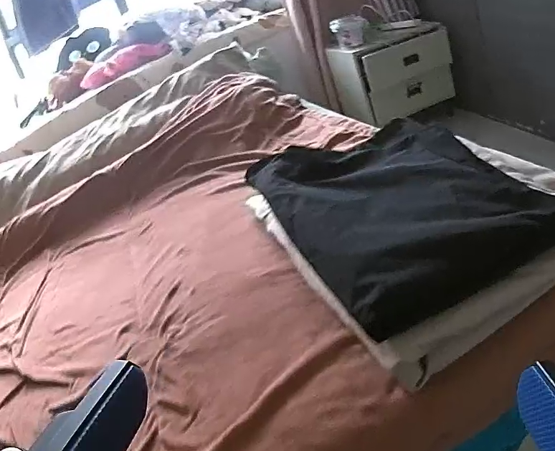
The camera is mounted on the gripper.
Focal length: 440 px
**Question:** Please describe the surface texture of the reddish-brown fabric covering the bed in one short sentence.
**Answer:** The fabric is covered in wrinkles and creases.

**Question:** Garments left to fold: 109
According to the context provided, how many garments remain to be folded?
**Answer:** 109 garments remain.

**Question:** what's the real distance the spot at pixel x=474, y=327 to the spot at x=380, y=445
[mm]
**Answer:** 135

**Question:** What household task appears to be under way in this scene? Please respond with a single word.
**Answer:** Folding

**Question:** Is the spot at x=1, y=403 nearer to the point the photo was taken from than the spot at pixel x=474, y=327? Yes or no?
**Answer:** no

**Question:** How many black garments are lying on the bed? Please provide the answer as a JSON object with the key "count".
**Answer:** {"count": 1}

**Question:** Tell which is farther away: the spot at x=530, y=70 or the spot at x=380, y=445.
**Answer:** spot at x=530, y=70

